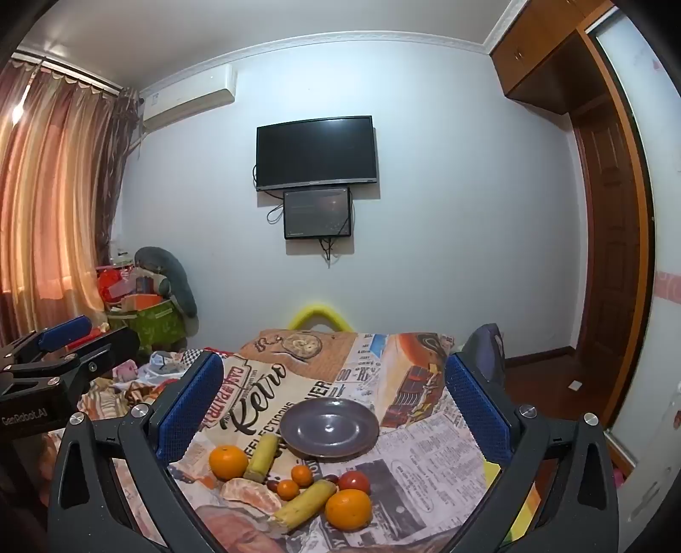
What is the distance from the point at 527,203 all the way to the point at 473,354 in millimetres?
1104

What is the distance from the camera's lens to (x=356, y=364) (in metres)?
0.737

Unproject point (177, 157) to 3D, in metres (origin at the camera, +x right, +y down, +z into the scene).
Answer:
(-1.162, -0.932, 1.559)

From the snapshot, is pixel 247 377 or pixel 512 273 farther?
pixel 512 273

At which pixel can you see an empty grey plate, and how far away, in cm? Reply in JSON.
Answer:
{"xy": [330, 430], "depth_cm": 46.7}

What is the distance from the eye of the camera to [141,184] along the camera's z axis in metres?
1.613

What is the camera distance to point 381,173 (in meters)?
1.471

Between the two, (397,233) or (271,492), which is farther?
(397,233)

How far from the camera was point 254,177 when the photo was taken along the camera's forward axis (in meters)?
1.539

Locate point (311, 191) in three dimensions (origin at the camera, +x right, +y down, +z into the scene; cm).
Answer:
(-12.5, -51.8, 145.1)

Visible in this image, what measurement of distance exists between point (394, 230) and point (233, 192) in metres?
1.053

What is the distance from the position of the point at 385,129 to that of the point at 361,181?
0.409 meters

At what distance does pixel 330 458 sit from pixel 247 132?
1.806 meters

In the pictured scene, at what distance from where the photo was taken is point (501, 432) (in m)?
0.064

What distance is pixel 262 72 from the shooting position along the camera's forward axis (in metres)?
1.408

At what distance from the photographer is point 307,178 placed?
144.0 centimetres

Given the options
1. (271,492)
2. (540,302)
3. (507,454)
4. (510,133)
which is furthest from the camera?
(540,302)

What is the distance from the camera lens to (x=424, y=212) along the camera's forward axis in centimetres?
148.3
